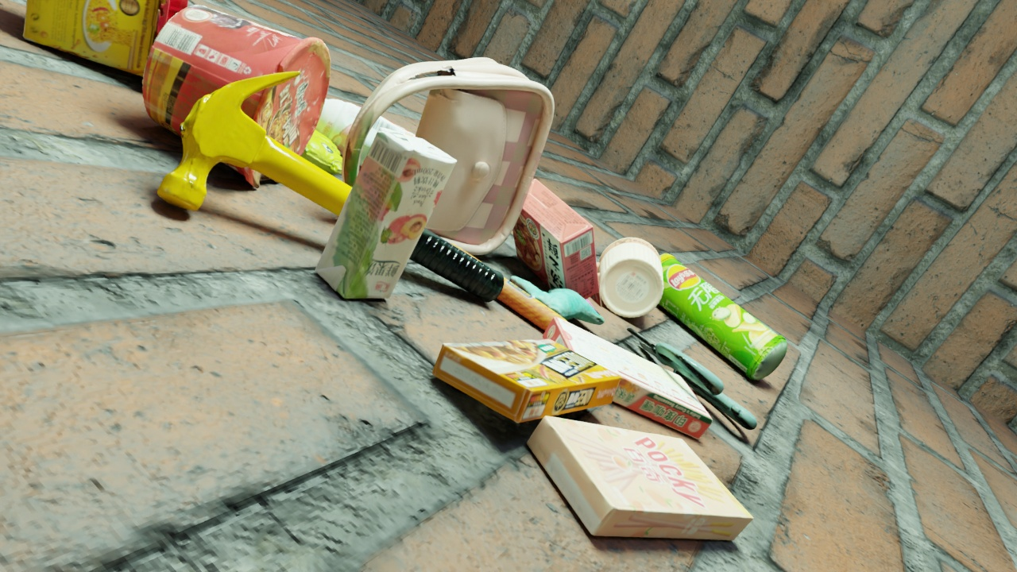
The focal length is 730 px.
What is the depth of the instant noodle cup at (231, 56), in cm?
62.7
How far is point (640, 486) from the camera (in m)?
0.49
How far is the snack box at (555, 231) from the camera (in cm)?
83.1
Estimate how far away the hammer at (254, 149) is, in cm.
59.5
